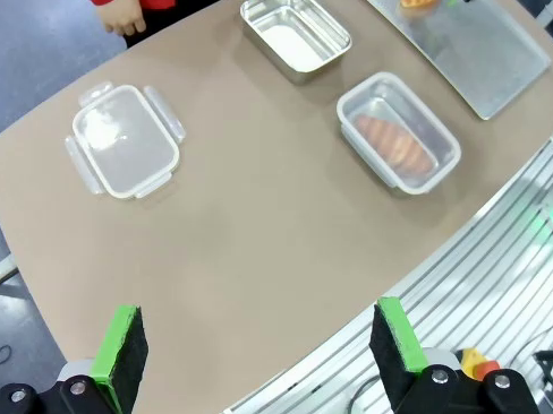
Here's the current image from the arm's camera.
Please report the distance between the lens and the point at (x=488, y=213). Answer: 79 centimeters.
Which has the larger depth value, the point at (x=453, y=292) or the point at (x=372, y=272)? Answer: The point at (x=453, y=292).
how far away is the point at (x=198, y=119) from the camera in this shot Answer: 65 centimeters.
